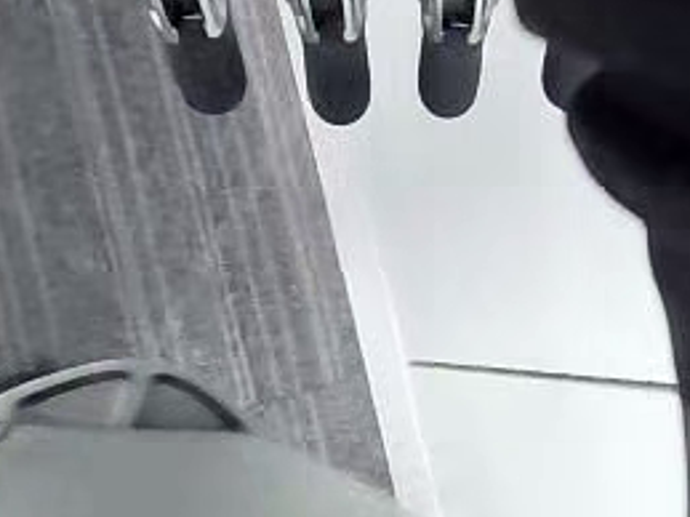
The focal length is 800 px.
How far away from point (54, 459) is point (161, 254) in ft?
1.409

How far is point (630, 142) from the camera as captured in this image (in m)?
0.065

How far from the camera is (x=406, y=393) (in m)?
0.603

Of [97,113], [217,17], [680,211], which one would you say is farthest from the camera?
[97,113]

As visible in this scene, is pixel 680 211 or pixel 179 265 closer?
pixel 680 211

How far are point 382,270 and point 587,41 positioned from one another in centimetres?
52.1

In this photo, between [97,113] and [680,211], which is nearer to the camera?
[680,211]

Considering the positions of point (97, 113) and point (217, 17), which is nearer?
point (217, 17)

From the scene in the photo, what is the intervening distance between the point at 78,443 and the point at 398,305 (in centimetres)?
40.3

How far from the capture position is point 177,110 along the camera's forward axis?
23.07 inches

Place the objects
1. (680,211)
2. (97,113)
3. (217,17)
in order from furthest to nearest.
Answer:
(97,113), (217,17), (680,211)

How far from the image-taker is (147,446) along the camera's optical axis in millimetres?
187

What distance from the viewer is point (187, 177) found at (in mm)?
590

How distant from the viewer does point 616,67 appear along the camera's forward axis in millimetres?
62

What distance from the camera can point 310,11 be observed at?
163mm

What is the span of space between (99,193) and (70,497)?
45.4 centimetres

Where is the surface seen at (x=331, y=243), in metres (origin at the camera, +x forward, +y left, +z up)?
(0.620, 0.009, 0.013)

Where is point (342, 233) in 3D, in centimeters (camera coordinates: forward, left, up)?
(61.2, 0.1, 2.1)

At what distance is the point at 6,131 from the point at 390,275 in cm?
26.9

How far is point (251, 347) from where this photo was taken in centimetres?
60.6

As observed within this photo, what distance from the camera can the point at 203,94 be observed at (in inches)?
6.99

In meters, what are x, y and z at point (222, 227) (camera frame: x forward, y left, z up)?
(0.598, 0.086, 0.024)

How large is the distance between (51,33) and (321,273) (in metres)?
0.249
